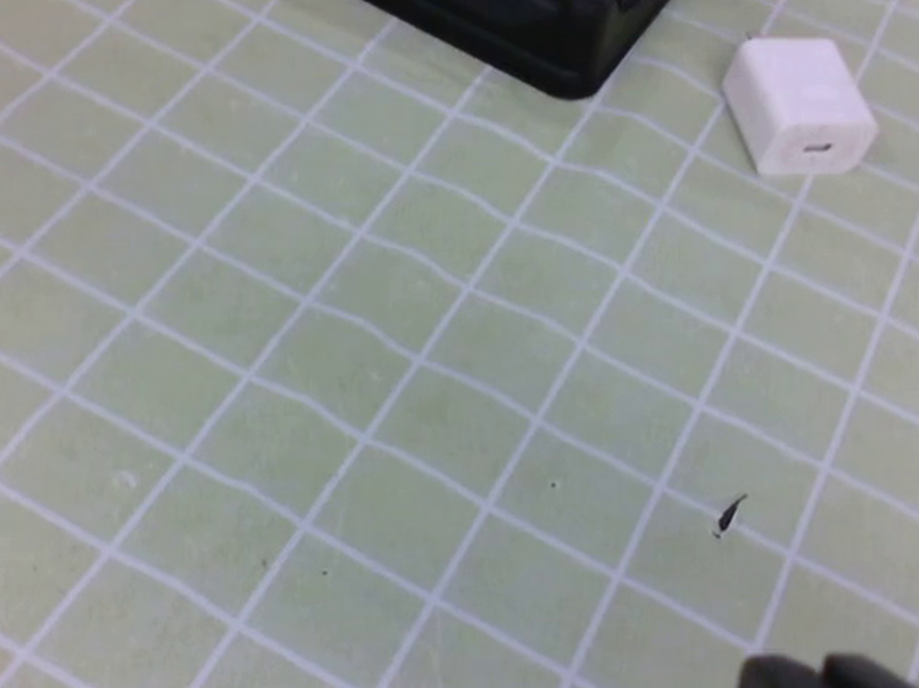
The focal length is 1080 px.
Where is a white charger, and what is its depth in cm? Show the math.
Pixel: (798, 102)
Edge pixels: (767, 37), (829, 173)
Size in the image = sqrt((829 - 767)^2 + (173 - 37)^2) = 149 px
Actual size ≈ 6.6 cm
Distance = focal length * actual size / size in the image = 1080 * 6.6 / 149 = 47.8 cm
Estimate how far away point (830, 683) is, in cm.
10.7
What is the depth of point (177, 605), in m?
0.34
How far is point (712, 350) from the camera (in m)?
0.42
